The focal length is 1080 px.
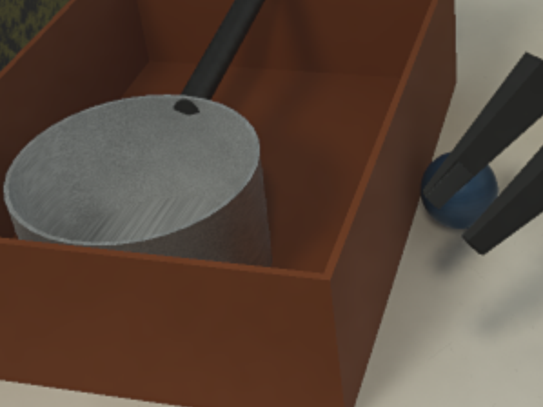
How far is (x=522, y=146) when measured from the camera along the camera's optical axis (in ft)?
2.834

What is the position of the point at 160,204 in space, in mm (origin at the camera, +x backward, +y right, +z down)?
(-848, -85, 0)

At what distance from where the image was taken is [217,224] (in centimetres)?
68.8

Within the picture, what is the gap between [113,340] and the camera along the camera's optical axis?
671 millimetres

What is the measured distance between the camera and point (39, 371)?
0.712 meters

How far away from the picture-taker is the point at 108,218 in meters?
0.842

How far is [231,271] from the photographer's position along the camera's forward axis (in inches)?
23.80

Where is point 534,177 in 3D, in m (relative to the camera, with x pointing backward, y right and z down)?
(-0.508, 0.126, -0.012)

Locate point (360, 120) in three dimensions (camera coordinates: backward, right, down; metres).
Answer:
(-0.915, 0.076, -0.070)

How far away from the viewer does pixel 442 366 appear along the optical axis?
689 mm

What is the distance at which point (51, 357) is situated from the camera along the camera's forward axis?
2.294 feet

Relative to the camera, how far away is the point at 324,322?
60.7 cm
